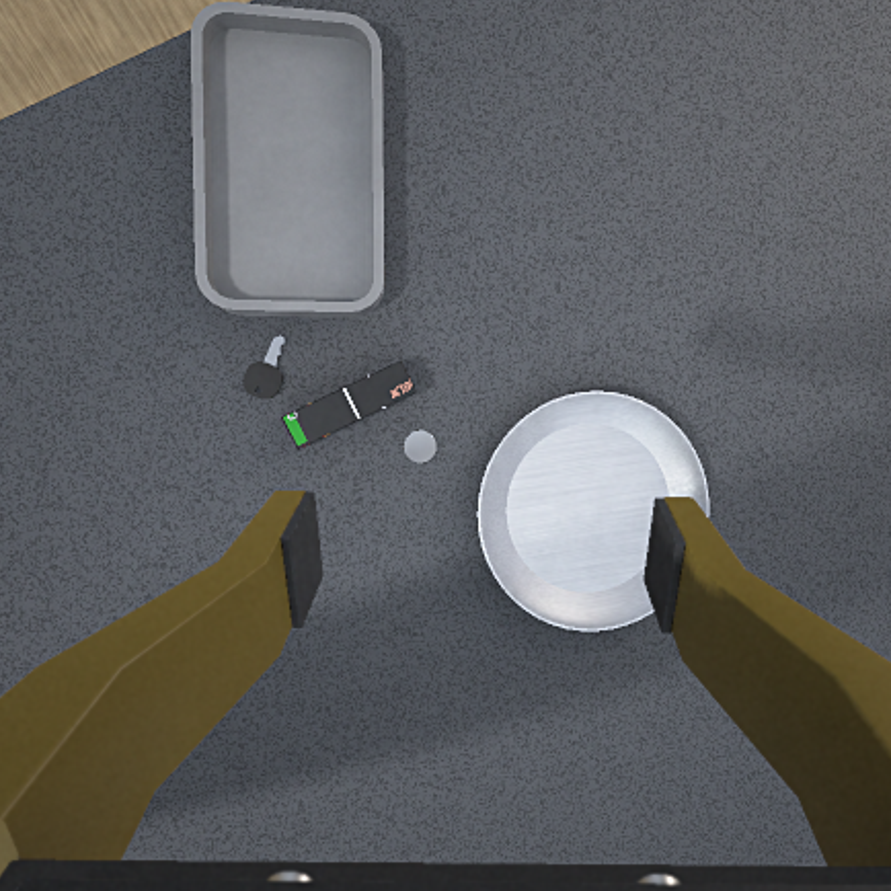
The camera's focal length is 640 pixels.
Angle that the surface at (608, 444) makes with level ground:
0°
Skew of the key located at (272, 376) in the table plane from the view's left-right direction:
67°
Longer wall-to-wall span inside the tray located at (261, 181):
162 mm
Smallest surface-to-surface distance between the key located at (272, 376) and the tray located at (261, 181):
12 mm
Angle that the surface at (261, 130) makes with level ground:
0°
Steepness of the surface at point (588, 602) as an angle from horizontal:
29°
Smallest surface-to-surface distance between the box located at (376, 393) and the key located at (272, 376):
14 mm
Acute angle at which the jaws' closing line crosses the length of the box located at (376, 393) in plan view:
27°
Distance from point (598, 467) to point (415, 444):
122 mm
